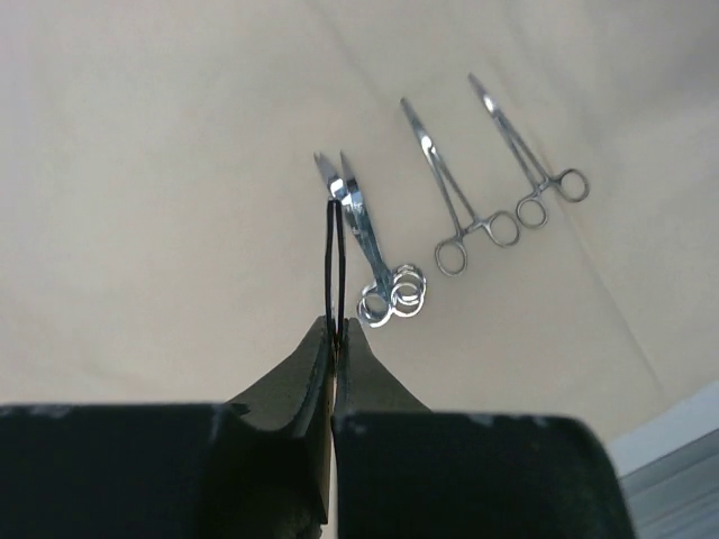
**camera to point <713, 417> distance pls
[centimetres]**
35.6 centimetres

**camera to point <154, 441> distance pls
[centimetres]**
3.1 centimetres

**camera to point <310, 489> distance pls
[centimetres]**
6.1 centimetres

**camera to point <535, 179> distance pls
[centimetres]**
33.7 centimetres

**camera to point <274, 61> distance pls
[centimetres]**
33.3 centimetres

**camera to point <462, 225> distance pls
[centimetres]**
34.3 centimetres

